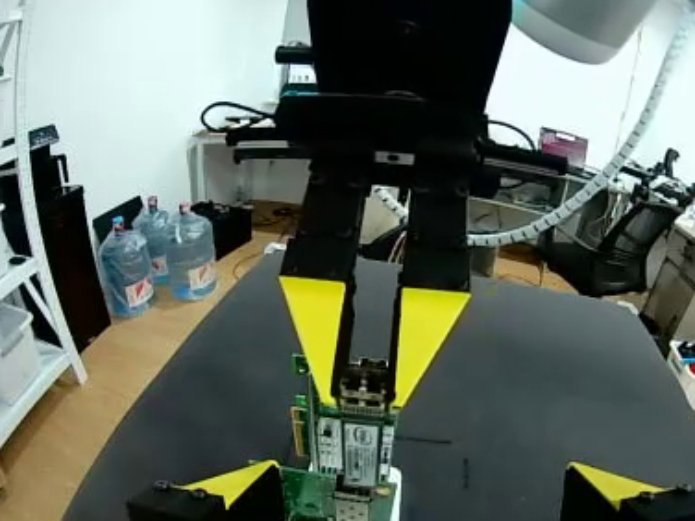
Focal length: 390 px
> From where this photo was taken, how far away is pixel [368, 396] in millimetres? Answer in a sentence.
Pixel [368, 396] lies at roughly 128 mm from the camera.
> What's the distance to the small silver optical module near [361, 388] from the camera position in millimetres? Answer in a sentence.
In camera coordinates, the small silver optical module near [361, 388] has a depth of 130 mm.
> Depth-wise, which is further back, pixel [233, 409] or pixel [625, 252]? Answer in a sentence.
Of pixel [233, 409] and pixel [625, 252], the one farther from the camera is pixel [625, 252].
